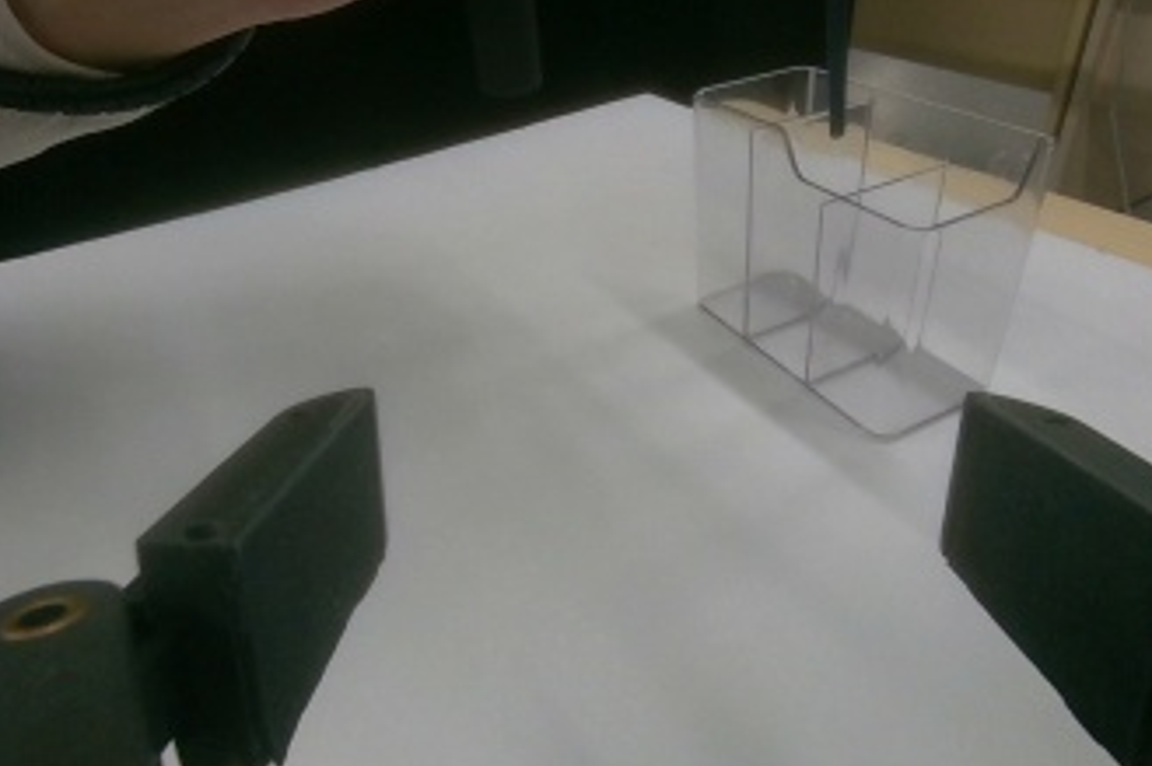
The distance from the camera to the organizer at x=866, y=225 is 9.6 in.
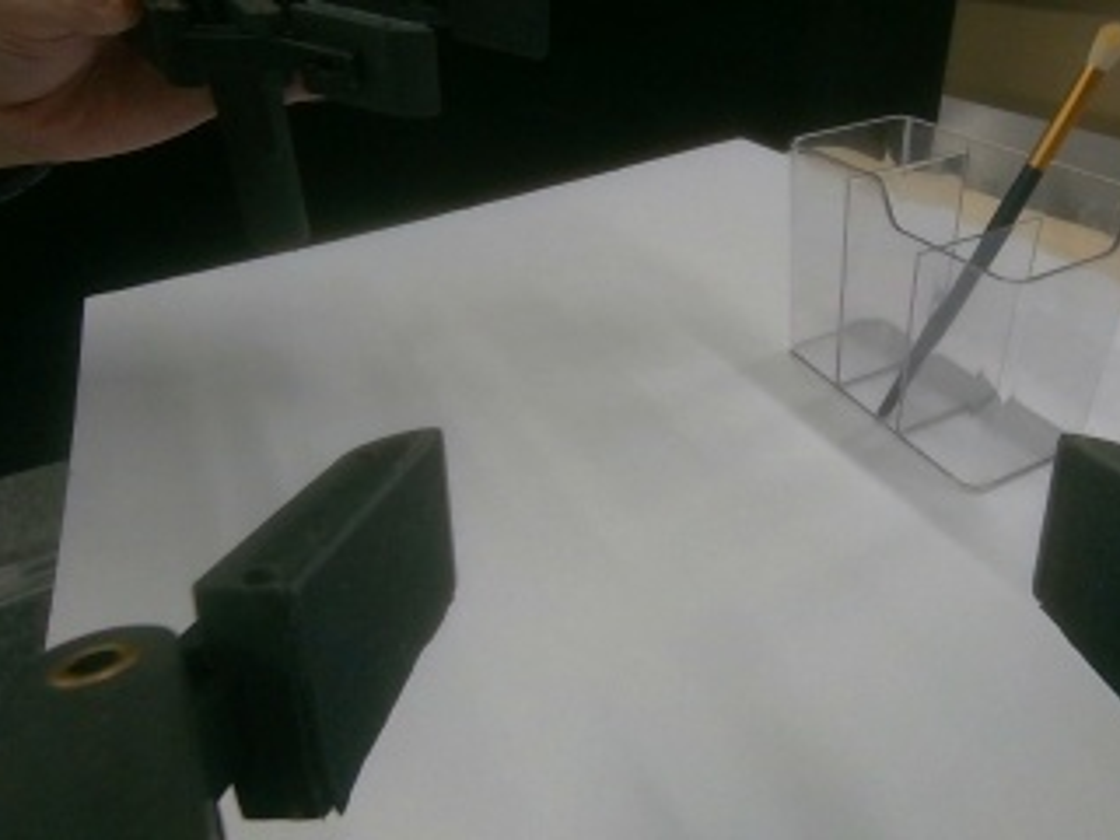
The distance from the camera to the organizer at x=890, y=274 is 10.9 in.
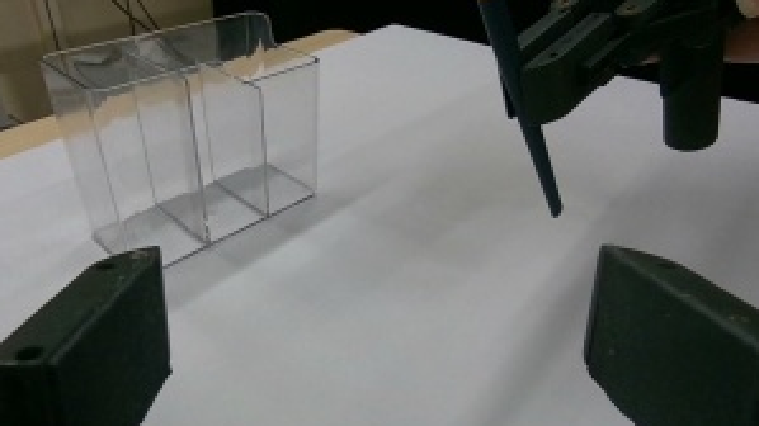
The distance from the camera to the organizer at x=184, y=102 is 9.9 in.
